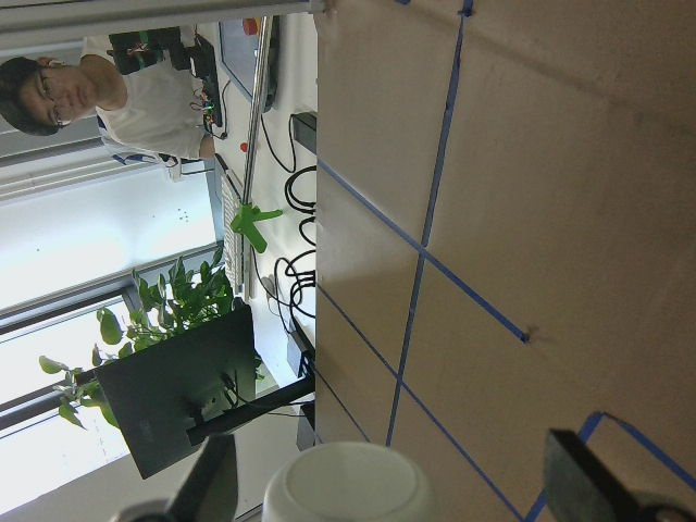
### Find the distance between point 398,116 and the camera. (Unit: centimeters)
53.7 cm

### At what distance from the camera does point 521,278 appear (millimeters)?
462 mm

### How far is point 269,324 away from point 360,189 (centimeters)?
88.6 cm

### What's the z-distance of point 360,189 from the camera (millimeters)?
651 mm

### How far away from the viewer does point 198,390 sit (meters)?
1.122 m

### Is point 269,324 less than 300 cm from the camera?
yes

